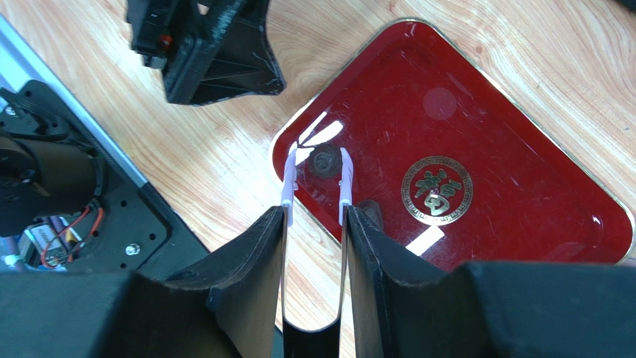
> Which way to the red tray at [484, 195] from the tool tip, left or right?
Right.
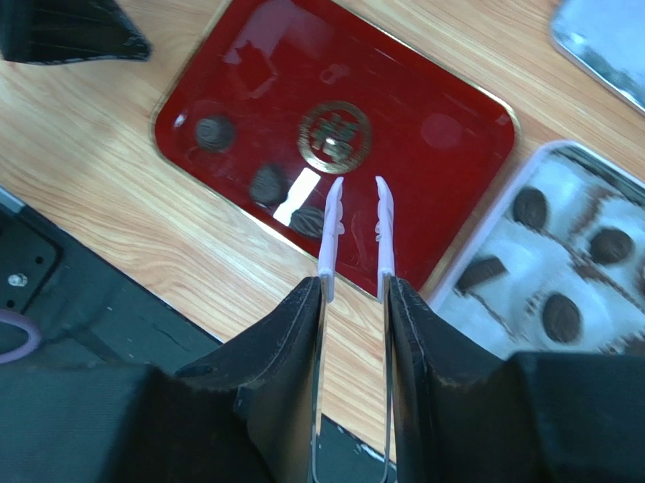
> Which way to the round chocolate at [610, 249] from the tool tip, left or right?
Right.
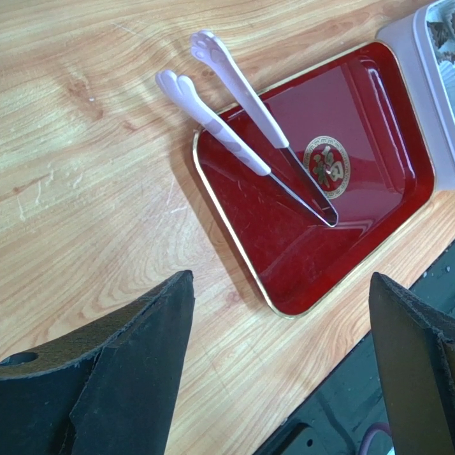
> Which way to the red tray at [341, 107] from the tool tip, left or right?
Right.
